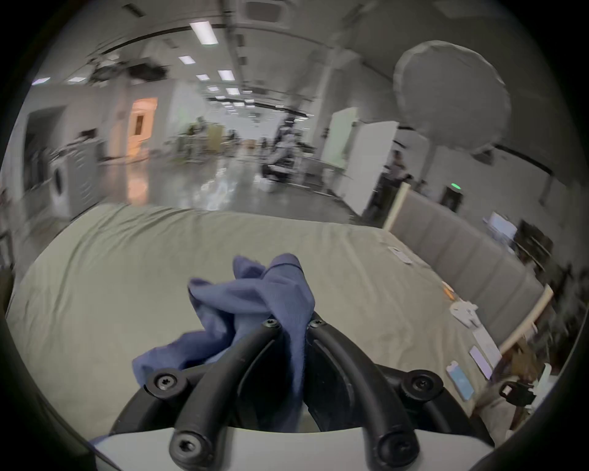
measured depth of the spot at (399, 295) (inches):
22.7
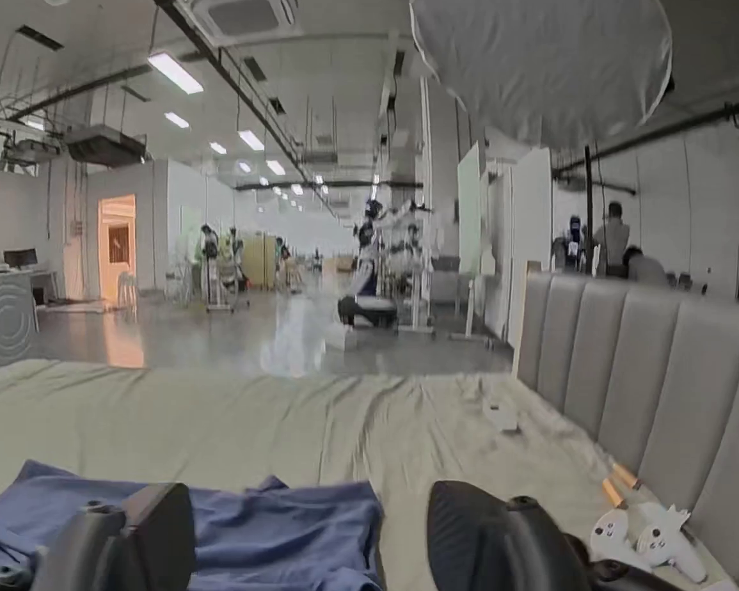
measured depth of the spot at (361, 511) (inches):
18.2
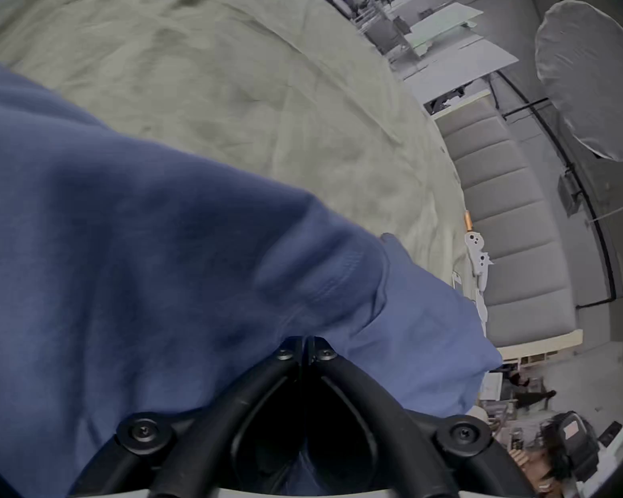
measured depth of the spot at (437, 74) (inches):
81.7
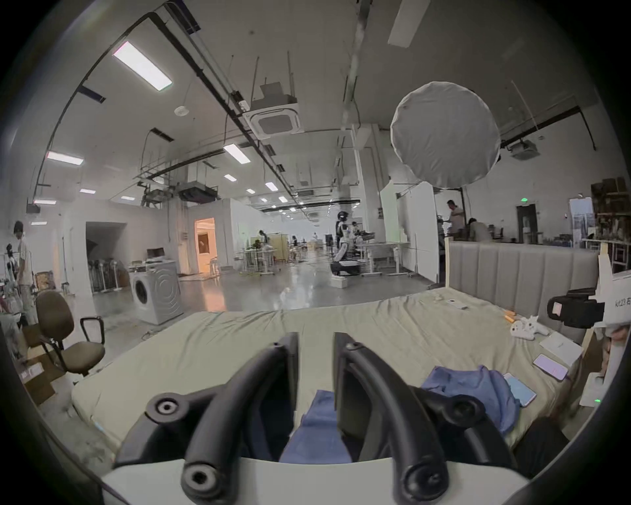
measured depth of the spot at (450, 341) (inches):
22.7
